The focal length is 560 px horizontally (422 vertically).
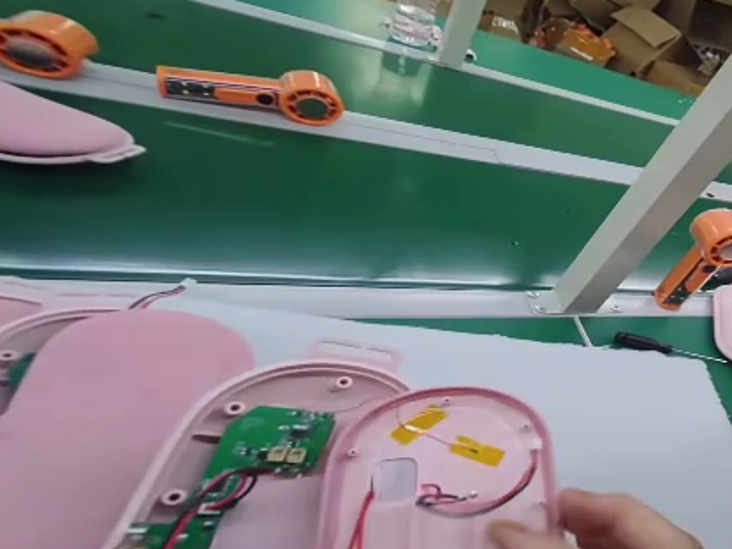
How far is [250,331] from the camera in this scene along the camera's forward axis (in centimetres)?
42.9

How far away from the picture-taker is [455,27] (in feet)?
3.189

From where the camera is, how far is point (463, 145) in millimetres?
701

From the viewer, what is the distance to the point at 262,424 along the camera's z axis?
27.6 cm

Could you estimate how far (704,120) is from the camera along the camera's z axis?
0.330 m

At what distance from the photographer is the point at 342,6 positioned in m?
1.304

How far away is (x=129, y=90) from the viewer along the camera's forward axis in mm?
718

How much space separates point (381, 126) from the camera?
0.722 m
